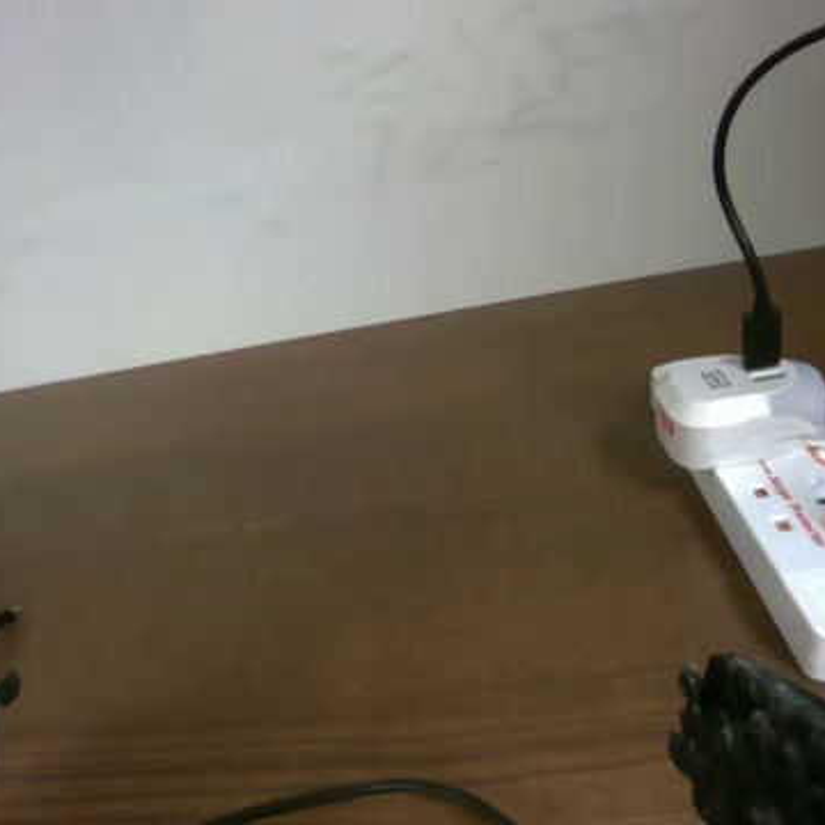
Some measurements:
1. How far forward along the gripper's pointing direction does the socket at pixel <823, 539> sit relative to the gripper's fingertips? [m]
Roughly 0.174 m.
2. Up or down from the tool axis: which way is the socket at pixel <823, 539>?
It's down in the gripper's frame.
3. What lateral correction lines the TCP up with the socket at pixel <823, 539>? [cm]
18.7 cm right, more or less.
